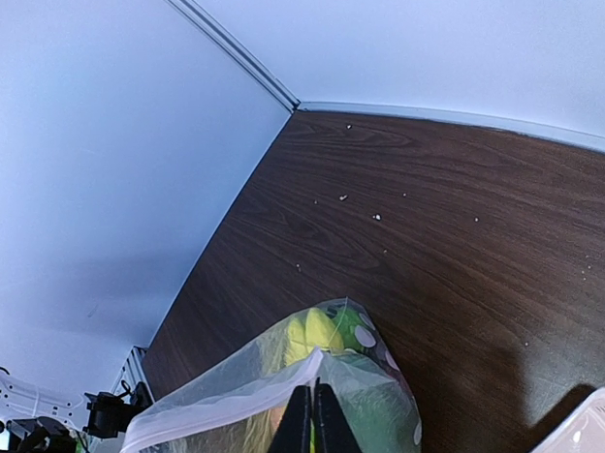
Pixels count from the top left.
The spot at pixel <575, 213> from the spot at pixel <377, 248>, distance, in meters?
about 0.250 meters

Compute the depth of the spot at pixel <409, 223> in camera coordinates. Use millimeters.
about 404 millimeters

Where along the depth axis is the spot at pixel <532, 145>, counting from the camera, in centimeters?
about 33.0 centimeters

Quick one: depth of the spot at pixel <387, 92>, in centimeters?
about 51.6 centimeters

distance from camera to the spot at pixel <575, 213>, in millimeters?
about 266 millimeters

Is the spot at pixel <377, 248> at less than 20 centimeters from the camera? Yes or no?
no

